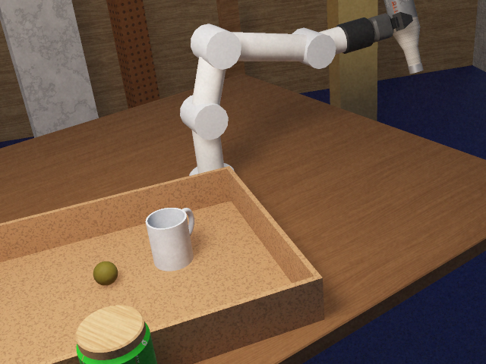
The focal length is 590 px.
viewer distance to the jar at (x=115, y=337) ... 660 mm
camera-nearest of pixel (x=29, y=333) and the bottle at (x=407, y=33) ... pixel (x=29, y=333)
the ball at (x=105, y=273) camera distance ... 954 mm
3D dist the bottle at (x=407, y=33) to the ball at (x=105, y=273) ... 814 mm
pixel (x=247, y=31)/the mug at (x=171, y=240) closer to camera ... the mug at (x=171, y=240)
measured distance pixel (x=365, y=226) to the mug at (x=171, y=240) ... 349 mm
